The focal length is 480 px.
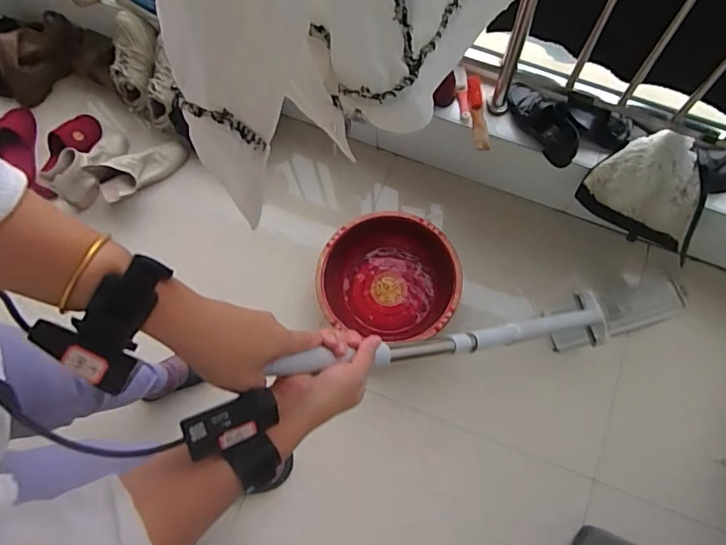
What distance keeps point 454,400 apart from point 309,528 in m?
0.49

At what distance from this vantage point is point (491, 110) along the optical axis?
1.27 meters

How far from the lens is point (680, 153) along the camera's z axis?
1.07m

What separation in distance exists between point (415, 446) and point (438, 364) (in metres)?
0.23

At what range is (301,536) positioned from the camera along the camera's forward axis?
1192 millimetres

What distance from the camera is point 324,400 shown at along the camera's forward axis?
1.471 feet

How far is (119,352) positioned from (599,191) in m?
1.21

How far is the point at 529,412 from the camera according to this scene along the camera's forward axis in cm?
129.1

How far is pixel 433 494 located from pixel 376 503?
0.15 metres

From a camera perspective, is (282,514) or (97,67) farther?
(97,67)

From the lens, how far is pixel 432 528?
1.19 meters

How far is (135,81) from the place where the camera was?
4.902ft

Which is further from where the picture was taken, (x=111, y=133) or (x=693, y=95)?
(x=111, y=133)

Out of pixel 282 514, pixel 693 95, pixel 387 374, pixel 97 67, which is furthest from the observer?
pixel 97 67

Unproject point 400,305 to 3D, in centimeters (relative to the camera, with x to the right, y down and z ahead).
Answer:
(11.0, 9.4, 136.3)

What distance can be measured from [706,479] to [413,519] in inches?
31.41

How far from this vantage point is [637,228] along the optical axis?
1266mm

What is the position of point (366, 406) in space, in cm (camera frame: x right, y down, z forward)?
(1.3, 36.7, 132.5)

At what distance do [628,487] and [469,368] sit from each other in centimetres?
50.7

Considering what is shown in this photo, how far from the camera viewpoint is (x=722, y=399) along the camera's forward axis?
1.30m

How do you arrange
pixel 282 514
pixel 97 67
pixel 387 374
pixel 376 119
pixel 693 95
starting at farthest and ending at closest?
pixel 97 67, pixel 387 374, pixel 282 514, pixel 693 95, pixel 376 119

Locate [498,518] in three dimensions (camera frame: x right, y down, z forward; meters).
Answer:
(0.344, 0.621, 1.190)

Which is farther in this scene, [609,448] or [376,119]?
[609,448]
